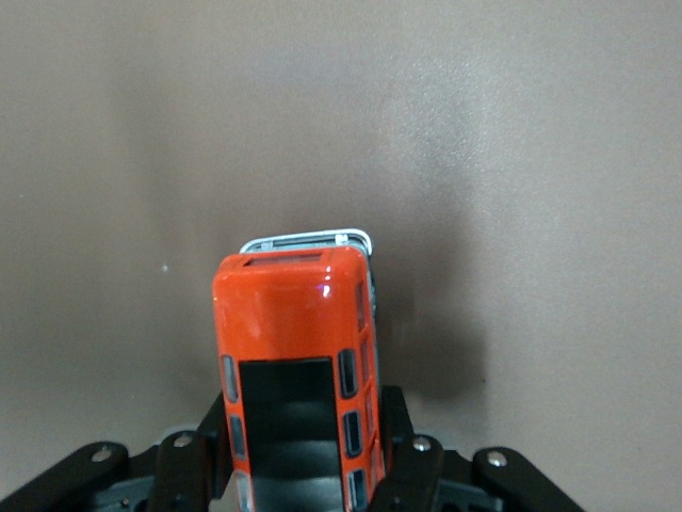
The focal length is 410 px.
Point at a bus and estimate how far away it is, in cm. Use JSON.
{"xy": [294, 296], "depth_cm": 10.8}
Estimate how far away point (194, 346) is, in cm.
17.7
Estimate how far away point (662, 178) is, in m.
0.144
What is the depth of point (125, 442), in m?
0.188
